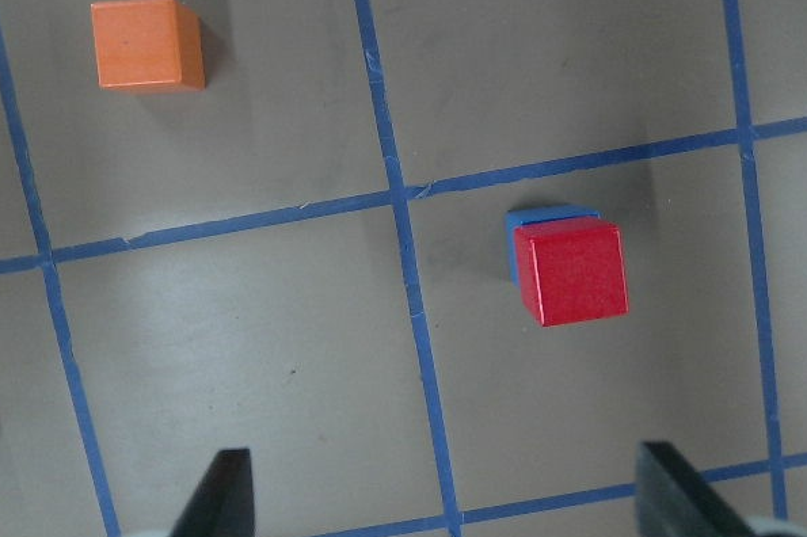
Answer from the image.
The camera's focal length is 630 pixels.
In the end effector frame, the vertical misalignment between the approach axis and the red block at pixel 570,259 is 3 centimeters up.
To line up with the red block at pixel 570,259, the gripper must shift right.
Measured left/right from the fingertips, the blue block at pixel 543,214 sits 8 centimeters to the right.
Along where the gripper points, the separation between its tips and the blue block at pixel 543,214 is 24 centimeters.
